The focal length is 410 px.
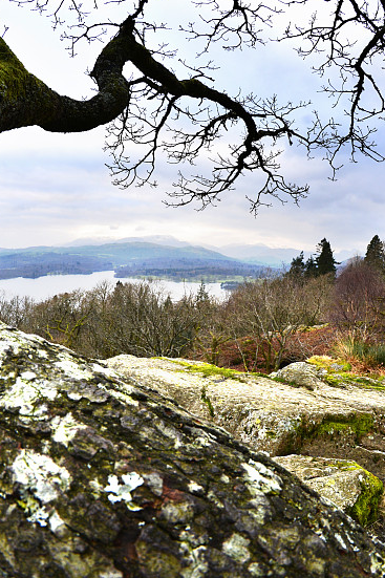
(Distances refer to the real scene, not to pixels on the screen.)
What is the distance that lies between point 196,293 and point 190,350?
20.7ft

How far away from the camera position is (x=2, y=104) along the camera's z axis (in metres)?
2.83

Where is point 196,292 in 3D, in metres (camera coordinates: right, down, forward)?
(0.25, 0.25, 27.38)

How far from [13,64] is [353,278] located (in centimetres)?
4582

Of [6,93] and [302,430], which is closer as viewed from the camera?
[6,93]

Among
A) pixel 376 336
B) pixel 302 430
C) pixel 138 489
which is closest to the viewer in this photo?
pixel 138 489

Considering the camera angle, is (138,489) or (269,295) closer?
(138,489)

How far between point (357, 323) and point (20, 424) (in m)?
18.4

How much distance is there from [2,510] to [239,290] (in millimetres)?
40621

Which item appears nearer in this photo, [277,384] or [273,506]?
[273,506]

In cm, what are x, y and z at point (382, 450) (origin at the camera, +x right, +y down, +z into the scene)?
(251, 215, 553)

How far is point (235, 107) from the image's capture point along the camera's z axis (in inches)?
241

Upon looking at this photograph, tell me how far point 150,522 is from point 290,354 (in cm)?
1580

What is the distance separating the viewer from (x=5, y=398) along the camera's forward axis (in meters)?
1.02

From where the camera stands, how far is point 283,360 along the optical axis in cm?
1600

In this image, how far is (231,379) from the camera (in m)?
6.61

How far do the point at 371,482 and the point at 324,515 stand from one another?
396 cm

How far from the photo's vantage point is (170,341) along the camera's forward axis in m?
20.7

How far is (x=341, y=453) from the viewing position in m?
5.44

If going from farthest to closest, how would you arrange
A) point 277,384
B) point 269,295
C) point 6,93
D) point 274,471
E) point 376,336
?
point 269,295
point 376,336
point 277,384
point 6,93
point 274,471

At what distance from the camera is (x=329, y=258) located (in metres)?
59.5

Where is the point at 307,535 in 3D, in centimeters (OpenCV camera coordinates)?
(27, 59, 98)

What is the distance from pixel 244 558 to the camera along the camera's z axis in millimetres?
870
